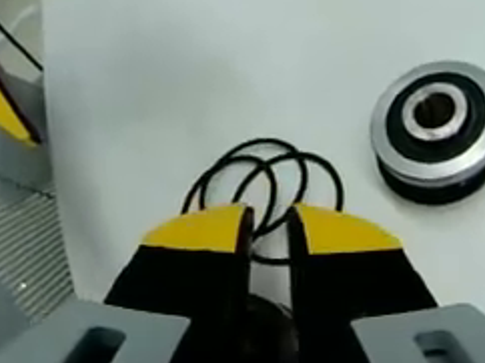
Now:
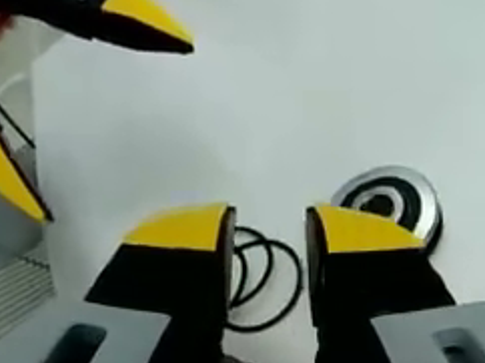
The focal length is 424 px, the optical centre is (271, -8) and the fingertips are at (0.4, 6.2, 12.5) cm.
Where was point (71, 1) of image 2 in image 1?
out of view
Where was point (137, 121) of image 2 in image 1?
[143, 29]
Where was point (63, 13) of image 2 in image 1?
out of view
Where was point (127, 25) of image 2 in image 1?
out of view
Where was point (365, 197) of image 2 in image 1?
[420, 96]
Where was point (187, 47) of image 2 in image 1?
out of view
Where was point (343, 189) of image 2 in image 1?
[390, 90]
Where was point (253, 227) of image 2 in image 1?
[282, 139]
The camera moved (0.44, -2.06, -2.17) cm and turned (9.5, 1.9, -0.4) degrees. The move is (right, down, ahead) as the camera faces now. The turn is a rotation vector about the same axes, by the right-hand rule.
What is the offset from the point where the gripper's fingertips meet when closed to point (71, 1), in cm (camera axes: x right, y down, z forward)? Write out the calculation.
In image 1: out of view, so can't triangulate
Depth ≈ 19.1 cm
Right of the camera ≈ -9.8 cm
Down from the camera ≈ 0.4 cm
Offset = (right, down, depth) - fingertips = (-9.8, 0.4, 19.1) - (0.4, 6.2, 12.5) = (-10.2, -5.8, 6.6) cm
If I closed now, would that point be between the fingertips? no
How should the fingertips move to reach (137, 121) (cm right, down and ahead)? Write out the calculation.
In image 1: (143, 29)
Lens distortion: too large to triangulate
Depth ≈ 28.4 cm
Right of the camera ≈ -9.6 cm
Down from the camera ≈ 9.2 cm
Offset = (right, down, depth) - fingertips = (-9.6, 9.2, 28.4) - (0.4, 6.2, 12.5) = (-10.0, 3.0, 15.9) cm
If I closed now, would that point be between the fingertips? no
